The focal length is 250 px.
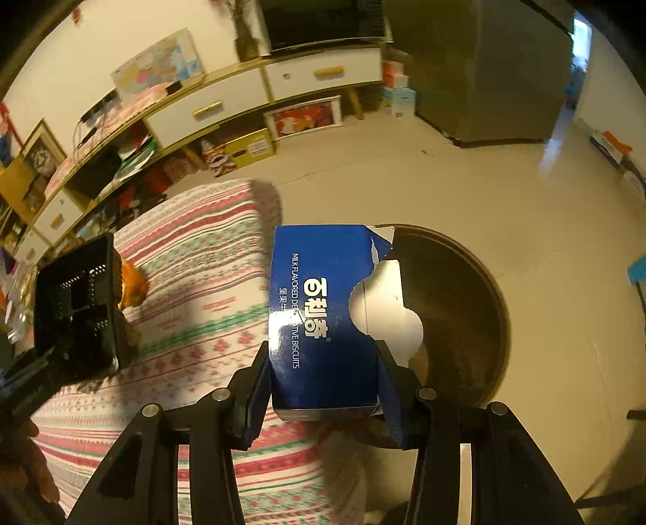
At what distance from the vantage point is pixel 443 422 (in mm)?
60

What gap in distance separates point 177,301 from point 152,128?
34.00 inches

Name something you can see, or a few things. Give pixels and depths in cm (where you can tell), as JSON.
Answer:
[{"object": "tray", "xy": [76, 311]}, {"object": "round brown bin", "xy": [456, 315]}, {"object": "blue biscuit box", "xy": [323, 307], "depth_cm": 11.7}]

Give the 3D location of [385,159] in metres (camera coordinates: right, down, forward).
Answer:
(0.220, -0.444, 0.797)

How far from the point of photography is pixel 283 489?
15.9 centimetres

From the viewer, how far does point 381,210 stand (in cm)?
68.7

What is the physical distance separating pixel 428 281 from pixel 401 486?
0.414 m

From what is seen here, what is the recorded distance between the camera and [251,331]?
0.767 ft

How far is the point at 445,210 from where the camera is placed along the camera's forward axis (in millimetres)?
659

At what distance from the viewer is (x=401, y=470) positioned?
0.380 metres

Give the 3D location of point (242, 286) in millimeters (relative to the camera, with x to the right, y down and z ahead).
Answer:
(-88, 4, 259)

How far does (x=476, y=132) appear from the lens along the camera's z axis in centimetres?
74.3

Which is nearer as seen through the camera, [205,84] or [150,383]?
[150,383]

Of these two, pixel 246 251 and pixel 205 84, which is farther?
pixel 205 84

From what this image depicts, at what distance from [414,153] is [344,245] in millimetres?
881

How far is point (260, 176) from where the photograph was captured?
2.759ft

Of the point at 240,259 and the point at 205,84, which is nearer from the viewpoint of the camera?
the point at 240,259

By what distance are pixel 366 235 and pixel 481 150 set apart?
1.060m
